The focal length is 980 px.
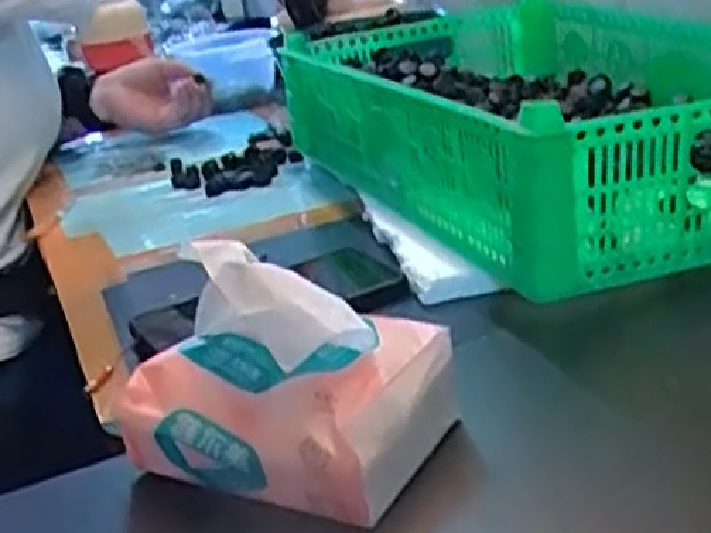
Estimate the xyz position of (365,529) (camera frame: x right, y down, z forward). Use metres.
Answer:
(0.004, 0.112, 0.420)

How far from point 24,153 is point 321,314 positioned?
2.077 feet

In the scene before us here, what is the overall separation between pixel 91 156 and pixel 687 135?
747 mm

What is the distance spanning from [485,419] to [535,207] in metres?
0.119

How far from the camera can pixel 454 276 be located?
614 millimetres

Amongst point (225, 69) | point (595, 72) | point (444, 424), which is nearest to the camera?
point (444, 424)

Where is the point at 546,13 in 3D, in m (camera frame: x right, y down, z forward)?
(0.200, -0.265, 1.025)

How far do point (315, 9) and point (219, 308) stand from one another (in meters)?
0.824

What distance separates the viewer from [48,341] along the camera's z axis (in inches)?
37.62

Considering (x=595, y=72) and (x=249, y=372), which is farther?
(x=595, y=72)

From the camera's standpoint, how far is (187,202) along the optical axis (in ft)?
3.005

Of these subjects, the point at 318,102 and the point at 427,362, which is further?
the point at 318,102

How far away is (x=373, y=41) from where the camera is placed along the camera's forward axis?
944mm

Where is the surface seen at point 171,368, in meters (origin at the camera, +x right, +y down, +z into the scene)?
(-0.087, 0.048, 0.468)

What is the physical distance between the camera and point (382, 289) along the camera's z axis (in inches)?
24.59

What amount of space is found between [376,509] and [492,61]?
691mm

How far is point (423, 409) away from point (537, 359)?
12.8 centimetres

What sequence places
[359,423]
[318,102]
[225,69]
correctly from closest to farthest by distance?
[359,423]
[318,102]
[225,69]

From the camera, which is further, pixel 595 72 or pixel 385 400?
pixel 595 72

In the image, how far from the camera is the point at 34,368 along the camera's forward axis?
36.97 inches

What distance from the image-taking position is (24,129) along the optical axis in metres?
0.986

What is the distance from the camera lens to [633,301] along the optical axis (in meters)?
0.578

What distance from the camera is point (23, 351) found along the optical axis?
94.6cm
